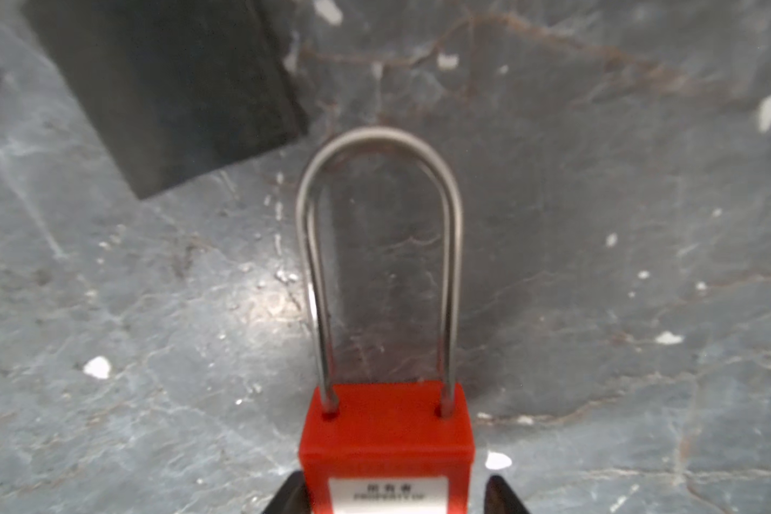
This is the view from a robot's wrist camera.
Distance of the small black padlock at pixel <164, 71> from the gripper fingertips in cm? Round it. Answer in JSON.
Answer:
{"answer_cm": 10}
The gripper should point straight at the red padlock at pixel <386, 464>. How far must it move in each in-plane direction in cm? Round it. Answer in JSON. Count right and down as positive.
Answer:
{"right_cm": 0, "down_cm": -2}
